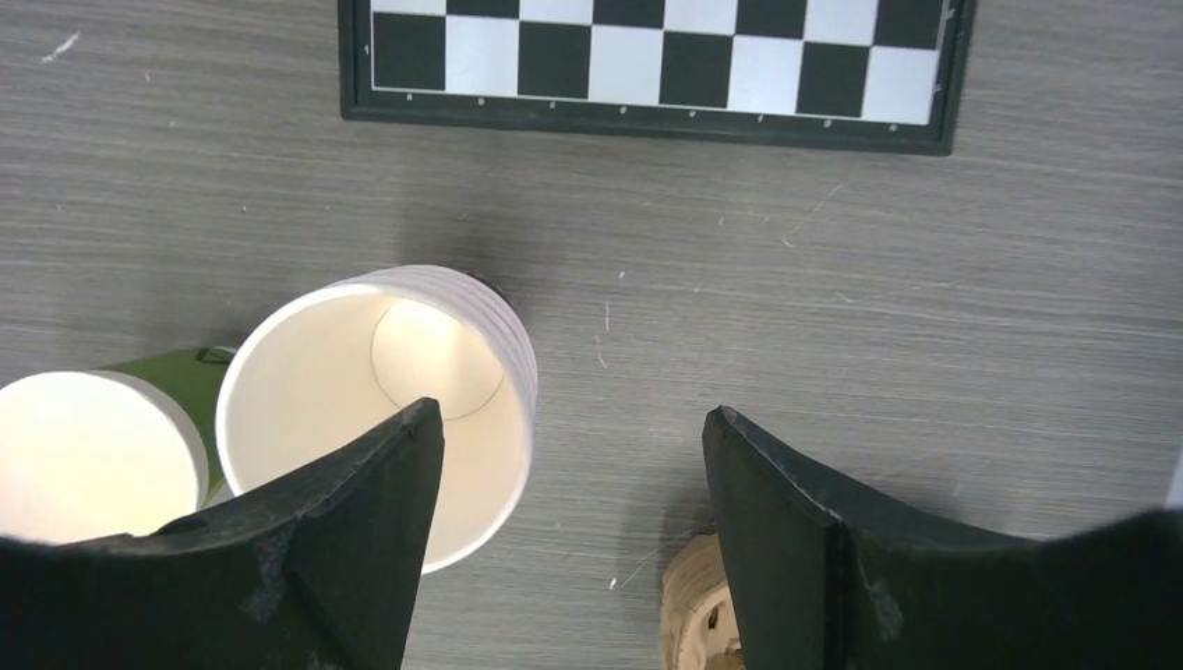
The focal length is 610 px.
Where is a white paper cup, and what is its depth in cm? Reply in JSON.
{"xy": [302, 380], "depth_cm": 20.4}
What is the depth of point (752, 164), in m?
0.333
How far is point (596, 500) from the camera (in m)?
0.370
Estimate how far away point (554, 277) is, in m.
0.340
